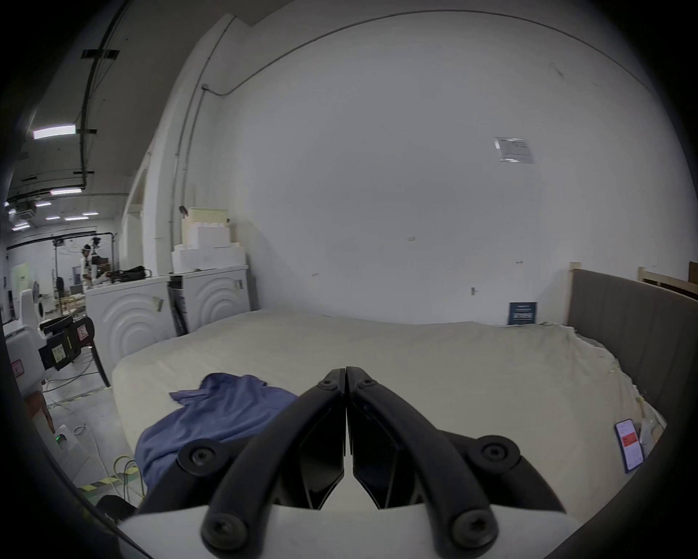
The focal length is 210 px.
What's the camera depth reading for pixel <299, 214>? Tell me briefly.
Somewhere near 54.1 inches.

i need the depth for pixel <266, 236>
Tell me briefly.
Estimated at 60.5 inches.

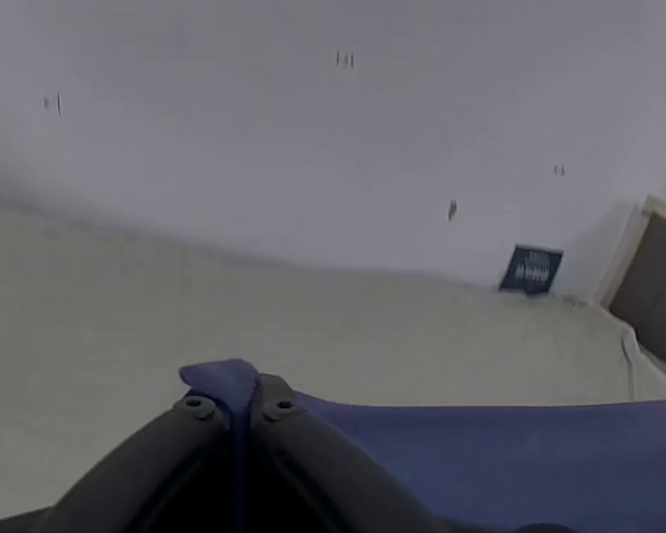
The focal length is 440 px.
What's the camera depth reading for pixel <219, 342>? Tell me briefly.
Somewhere near 28.2 inches.

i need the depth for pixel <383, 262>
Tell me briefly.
Estimated at 43.2 inches.

